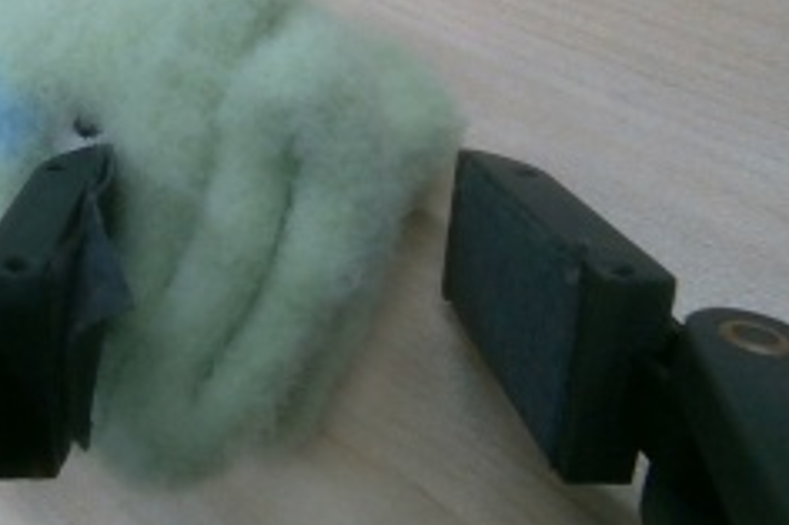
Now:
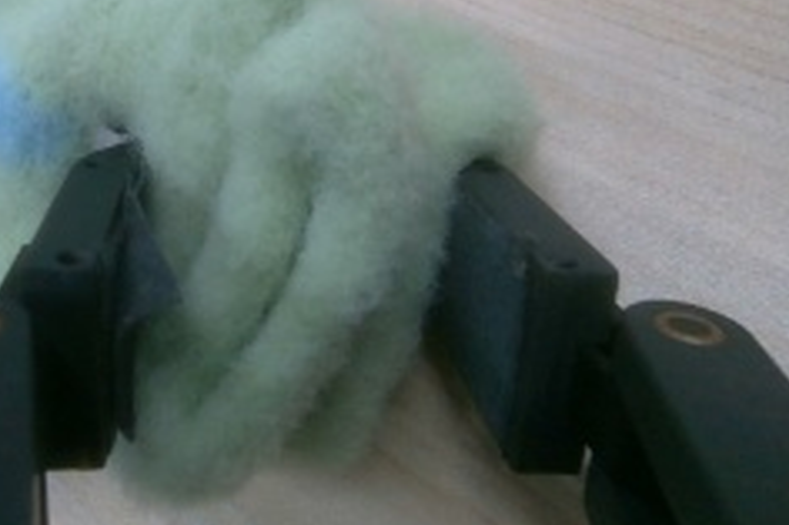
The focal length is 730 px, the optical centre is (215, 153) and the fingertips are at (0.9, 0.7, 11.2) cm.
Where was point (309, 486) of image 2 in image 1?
[269, 463]
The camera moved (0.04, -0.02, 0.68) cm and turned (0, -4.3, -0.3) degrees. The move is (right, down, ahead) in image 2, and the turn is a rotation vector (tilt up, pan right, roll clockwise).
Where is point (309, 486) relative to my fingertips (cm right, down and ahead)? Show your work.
Same point in image 1: (269, 463)
Lens distortion: small
Without the rotation = (269, 463) rotated by (0, 4.3, 0.3) degrees = (323, 466)
Parallax in y = 466 - 486 = -20 px
Pixels from centre = 466 - 153 = 313 px
Depth = (focal length * move down - pixels from centre * move ahead) / parallax = (730 * (-0.02) - 313 * 0.68) / (-20) = (-14.6 - 212.84) / (-20) = -227.44 / (-20) = 11.4 cm
Right of the camera = (x - centre x) * depth / focal length = (309 - 215) * 11.4 / 730 = 1.5 cm
Down from the camera = (y - centre y) * depth / focal length = (486 - 153) * 11.4 / 730 = 5.2 cm
From the fingertips = (right, down, depth) - fingertips = (1.5, 5.2, 11.4) - (0.9, 0.7, 11.2) = (0.6, 4.5, 0.2) cm
Would closing now pinch that exact spot? no
